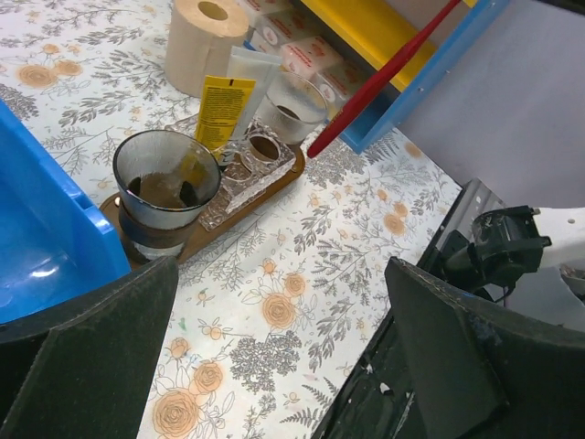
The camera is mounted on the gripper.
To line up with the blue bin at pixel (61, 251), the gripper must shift left.
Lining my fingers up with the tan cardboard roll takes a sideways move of 10.2 centimetres to the left.
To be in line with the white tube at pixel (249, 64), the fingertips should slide 3.3 centimetres to the left.
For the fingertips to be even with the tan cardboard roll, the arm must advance 40.0 centimetres.
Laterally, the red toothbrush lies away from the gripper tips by 7.0 centimetres to the right.
